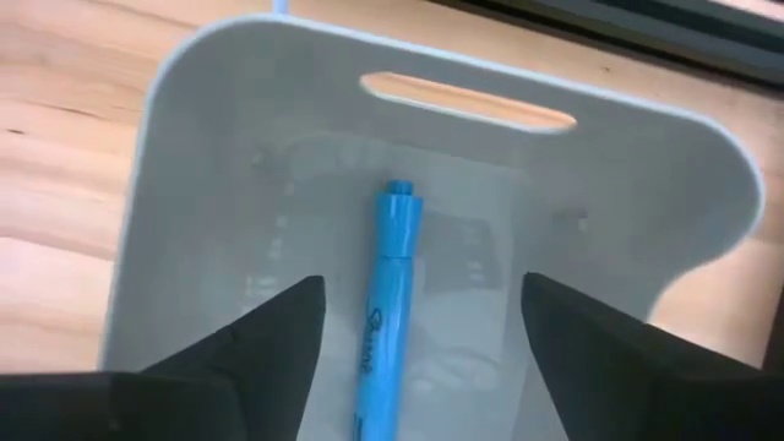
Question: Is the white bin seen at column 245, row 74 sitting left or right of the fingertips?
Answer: left

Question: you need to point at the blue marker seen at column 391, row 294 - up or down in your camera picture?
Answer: down

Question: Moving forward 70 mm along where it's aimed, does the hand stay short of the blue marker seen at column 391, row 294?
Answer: no

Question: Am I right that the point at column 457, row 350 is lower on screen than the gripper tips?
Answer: yes

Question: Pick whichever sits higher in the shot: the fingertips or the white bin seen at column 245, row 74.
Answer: the white bin seen at column 245, row 74

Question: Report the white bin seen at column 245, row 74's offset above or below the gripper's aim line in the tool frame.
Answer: 56 mm up

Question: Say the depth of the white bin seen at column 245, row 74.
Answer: approx. 90 mm

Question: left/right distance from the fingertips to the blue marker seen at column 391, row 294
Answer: 10 mm to the left

